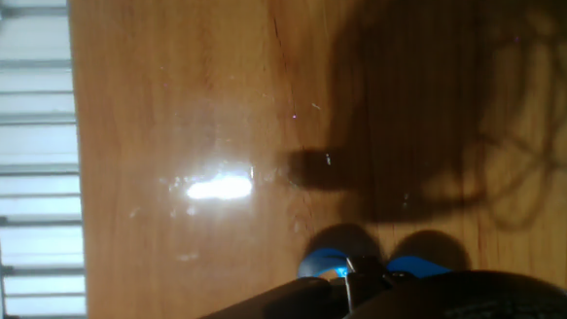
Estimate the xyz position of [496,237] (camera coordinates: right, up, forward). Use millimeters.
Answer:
(197, -72, 404)

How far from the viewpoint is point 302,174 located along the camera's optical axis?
393 mm

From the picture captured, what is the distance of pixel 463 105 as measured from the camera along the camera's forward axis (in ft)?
1.293

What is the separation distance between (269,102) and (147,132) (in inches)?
4.33

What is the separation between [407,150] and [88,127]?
0.282 m

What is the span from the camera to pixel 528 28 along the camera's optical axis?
1.285 ft

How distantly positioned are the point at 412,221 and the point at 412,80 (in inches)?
5.01

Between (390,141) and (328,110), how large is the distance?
63mm

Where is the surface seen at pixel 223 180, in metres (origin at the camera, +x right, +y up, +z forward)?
(-0.054, -0.019, 0.391)

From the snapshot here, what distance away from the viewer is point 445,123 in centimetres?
39.5

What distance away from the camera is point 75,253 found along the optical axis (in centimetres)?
39.1

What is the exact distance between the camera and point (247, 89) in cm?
38.6

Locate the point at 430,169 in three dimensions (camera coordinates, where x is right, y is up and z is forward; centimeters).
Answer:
(13.3, -0.9, 39.7)

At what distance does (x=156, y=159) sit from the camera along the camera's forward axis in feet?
1.272

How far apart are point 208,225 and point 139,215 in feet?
0.200

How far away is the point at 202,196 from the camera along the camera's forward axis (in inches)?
15.40

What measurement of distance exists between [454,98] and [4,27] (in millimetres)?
393

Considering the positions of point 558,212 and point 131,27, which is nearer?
point 131,27

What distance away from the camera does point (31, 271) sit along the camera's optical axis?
0.390 meters
